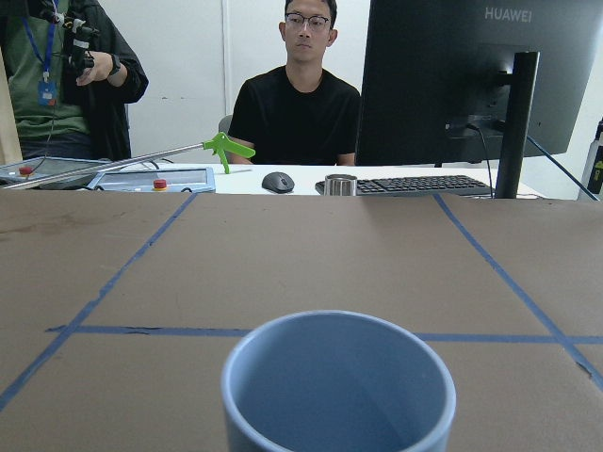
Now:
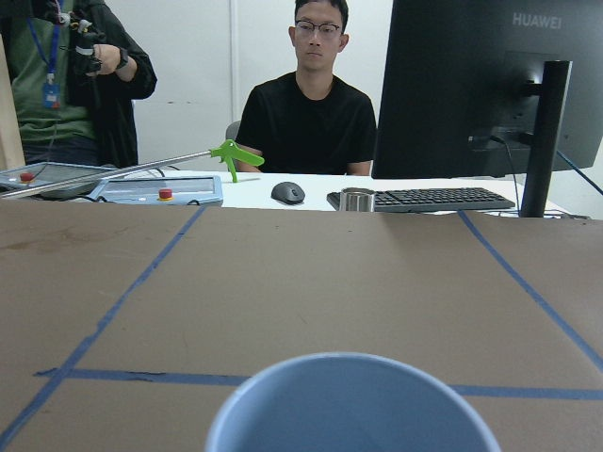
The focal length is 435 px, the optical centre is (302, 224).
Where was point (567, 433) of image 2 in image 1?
[502, 368]
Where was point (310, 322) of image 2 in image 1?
[289, 287]
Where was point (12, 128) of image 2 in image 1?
[10, 126]
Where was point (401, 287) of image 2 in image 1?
[374, 258]
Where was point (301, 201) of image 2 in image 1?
[290, 190]
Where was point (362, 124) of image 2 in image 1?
[350, 116]
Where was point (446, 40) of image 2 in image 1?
[420, 34]
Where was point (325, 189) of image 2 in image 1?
[314, 179]
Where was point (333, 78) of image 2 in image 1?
[322, 71]
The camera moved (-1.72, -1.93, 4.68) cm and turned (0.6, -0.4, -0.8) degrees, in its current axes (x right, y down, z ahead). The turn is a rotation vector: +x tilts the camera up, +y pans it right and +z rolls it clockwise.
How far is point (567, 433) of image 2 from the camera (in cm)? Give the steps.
Match in image 1: (502, 368)
Lens distortion: small
Without the rotation = (502, 368) rotated by (-0.6, 0.4, 0.8) degrees = (504, 376)
Disparity in x = 504 - 567 = -63 px
Pixels from centre = 504 - 302 = 202 px
Depth = (focal length * move right - pixels from centre * move ahead) / disparity = (435 * (-1.72) - 202 * 4.68) / (-63) = (-748.2 - 945.36) / (-63) = -1693.56 / (-63) = 26.9 cm
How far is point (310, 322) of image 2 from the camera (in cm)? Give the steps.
Match in image 1: (289, 287)
Lens distortion: small
Without the rotation = (289, 287) rotated by (-0.6, 0.4, 0.8) degrees = (291, 291)
Disparity in y = 291 - 322 = -31 px
Pixels from centre = 291 - 224 = 67 px
Depth = (focal length * move down - pixels from centre * move ahead) / disparity = (435 * (-1.93) - 67 * 4.68) / (-31) = (-839.55 - 313.56) / (-31) = -1153.11 / (-31) = 37.2 cm
